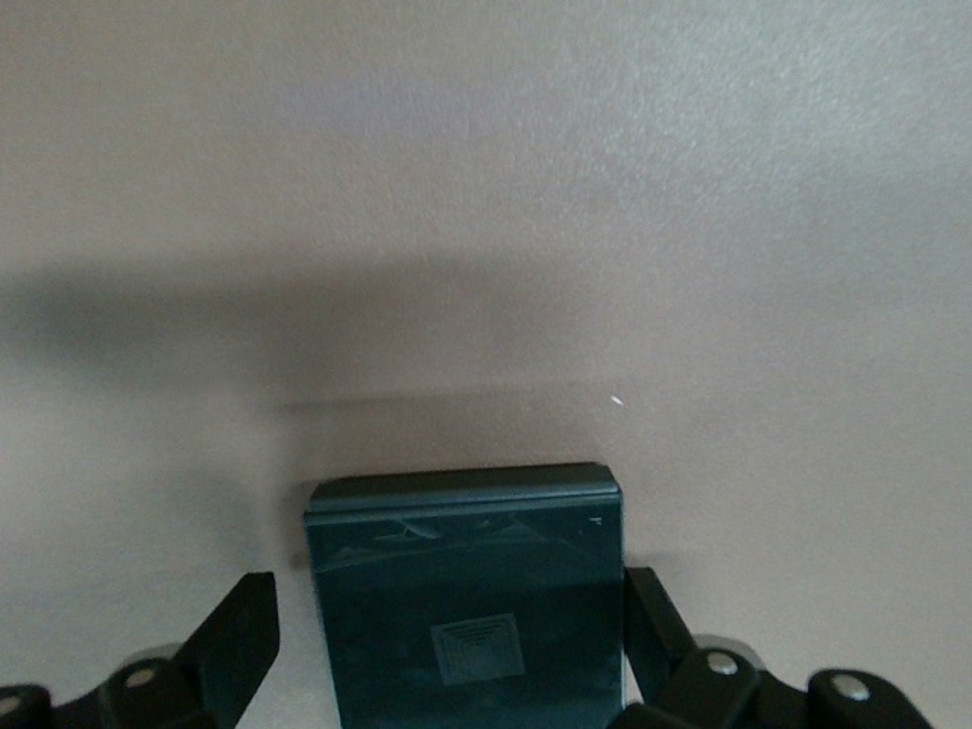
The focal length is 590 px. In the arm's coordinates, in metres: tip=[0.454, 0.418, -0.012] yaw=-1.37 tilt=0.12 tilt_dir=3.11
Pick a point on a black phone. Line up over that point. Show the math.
Black phone: at (463, 585)
Where the gripper would land: (450, 580)
Error right in the image ≈ 0.007 m
Error up in the image ≈ 0.017 m
Image right, in the arm's axes = (cos(yaw), sin(yaw)) = (cos(-1.37), sin(-1.37)) = (0.199, -0.980)
Image up, in the arm's axes = (-sin(yaw), cos(yaw)) = (0.980, 0.199)
Move = error right × image right + error up × image up = 0.007 × (0.199, -0.980) + 0.017 × (0.980, 0.199) = (0.018, -0.003) m
New position = tip + move = (0.454, 0.418) + (0.018, -0.003) = (0.472, 0.415) m
Length of the move = √(0.018² + (-0.003)²) = 0.018 m
Already lined up (within 0.02 m)? 0.018 < 0.02, so yes
